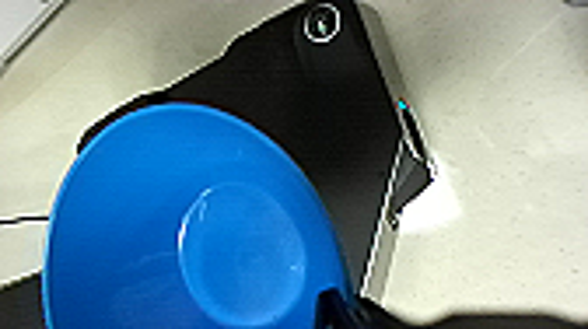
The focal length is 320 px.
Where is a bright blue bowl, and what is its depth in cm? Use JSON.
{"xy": [194, 243], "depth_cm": 19.8}
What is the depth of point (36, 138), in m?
1.191
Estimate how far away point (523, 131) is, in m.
0.606
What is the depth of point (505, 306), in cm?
62.8
